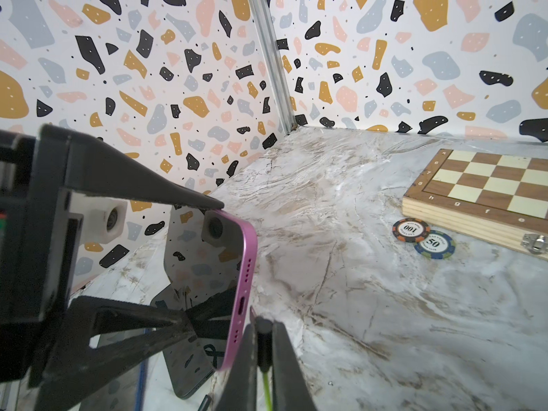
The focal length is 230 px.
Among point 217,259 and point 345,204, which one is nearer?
point 217,259

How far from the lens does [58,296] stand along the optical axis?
0.386 ft

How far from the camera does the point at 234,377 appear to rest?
0.220ft

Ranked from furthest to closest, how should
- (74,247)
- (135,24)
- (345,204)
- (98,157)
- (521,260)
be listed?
1. (135,24)
2. (345,204)
3. (521,260)
4. (74,247)
5. (98,157)

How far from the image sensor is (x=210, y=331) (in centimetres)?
13.4

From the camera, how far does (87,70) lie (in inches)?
16.11

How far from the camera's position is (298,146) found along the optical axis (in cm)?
57.7

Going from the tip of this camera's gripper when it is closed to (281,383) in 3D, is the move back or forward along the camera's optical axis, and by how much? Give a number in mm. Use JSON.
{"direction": "back", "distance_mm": 31}

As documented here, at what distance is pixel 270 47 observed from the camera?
60.5cm

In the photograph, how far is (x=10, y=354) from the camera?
9.1cm

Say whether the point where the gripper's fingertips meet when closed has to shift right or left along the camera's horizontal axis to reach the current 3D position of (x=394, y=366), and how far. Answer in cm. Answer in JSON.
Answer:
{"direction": "right", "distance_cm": 10.6}

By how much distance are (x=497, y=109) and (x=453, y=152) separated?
14.0 centimetres

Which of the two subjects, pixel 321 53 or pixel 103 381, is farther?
pixel 321 53

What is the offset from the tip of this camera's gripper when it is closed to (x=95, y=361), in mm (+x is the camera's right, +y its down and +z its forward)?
(-78, 16, 6)

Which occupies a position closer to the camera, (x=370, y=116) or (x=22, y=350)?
(x=22, y=350)

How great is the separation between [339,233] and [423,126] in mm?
316

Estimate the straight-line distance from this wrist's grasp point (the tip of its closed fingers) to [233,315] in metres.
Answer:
0.021

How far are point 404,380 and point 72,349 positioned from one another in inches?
9.08

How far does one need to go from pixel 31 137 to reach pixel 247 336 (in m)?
0.102

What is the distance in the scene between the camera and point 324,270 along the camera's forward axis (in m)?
0.290

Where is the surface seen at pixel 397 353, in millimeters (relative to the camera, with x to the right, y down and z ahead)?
(109, 121, 209)

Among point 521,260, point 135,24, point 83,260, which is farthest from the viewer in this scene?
point 83,260

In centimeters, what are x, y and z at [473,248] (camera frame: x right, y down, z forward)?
(21.5, 4.3, 25.9)

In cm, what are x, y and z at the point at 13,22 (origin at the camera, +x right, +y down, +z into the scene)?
(-40.8, -26.8, 34.2)

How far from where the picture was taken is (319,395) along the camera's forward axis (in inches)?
7.92

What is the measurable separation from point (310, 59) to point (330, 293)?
52.5cm

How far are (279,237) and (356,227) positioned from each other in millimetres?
112
